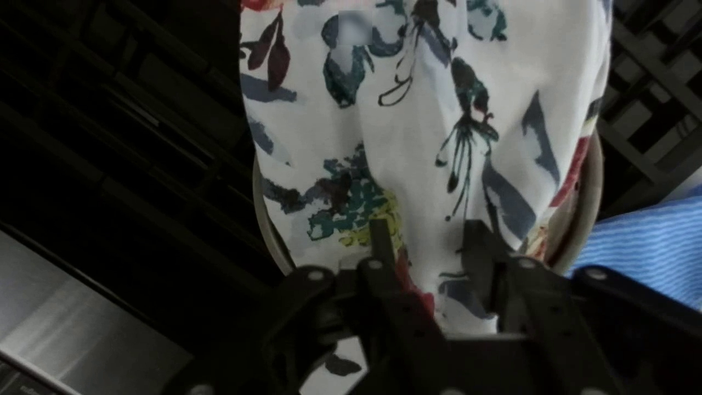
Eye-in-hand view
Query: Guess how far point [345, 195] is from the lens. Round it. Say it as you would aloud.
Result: eighteen centimetres
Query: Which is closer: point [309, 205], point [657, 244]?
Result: point [309, 205]
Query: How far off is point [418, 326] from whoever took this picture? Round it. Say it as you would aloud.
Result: nine centimetres
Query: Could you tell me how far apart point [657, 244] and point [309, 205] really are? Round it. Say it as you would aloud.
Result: twenty-nine centimetres
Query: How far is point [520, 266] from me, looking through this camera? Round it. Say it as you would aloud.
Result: thirteen centimetres
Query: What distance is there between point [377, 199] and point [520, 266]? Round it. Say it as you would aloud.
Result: seven centimetres
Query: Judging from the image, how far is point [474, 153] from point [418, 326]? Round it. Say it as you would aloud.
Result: eight centimetres
